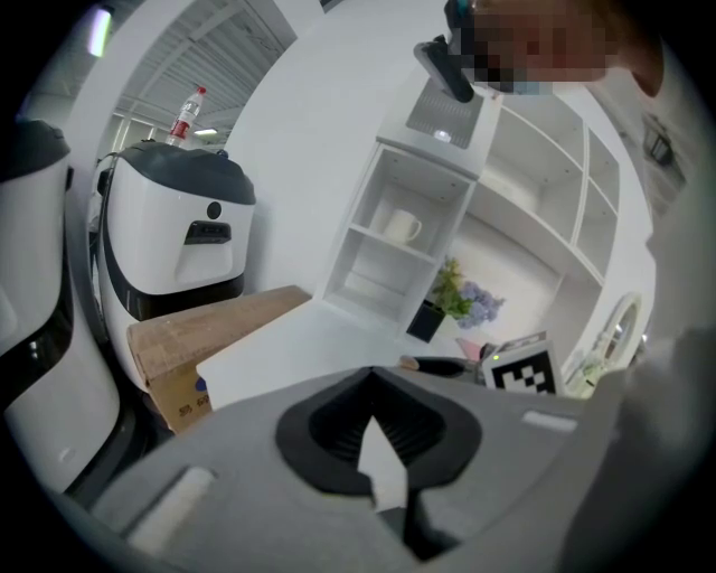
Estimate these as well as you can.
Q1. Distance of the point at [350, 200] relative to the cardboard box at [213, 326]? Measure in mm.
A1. around 472 millimeters

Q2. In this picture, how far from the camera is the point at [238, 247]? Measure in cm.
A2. around 55.1 centimeters

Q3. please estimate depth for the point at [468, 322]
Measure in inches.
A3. around 16.0 inches

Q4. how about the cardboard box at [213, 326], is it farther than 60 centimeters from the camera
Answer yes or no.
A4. no

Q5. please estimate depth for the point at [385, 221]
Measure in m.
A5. around 0.669 meters

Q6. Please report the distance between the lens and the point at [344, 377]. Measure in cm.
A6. around 9.2 centimeters

